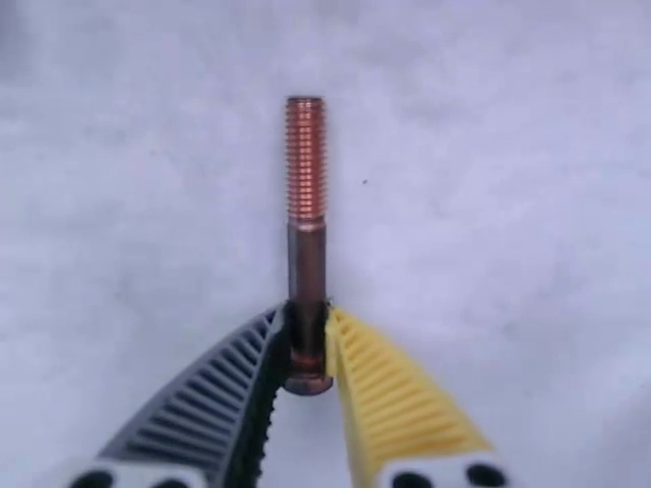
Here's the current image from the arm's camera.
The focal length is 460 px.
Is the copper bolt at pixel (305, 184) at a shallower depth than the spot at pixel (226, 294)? yes
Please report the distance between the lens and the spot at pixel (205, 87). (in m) 0.119 m
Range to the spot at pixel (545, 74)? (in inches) 4.4 in
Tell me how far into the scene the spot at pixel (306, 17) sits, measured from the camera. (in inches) 4.4 in
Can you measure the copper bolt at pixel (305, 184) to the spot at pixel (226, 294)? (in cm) 4.7 cm
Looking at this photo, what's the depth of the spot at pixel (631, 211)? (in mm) 124 mm
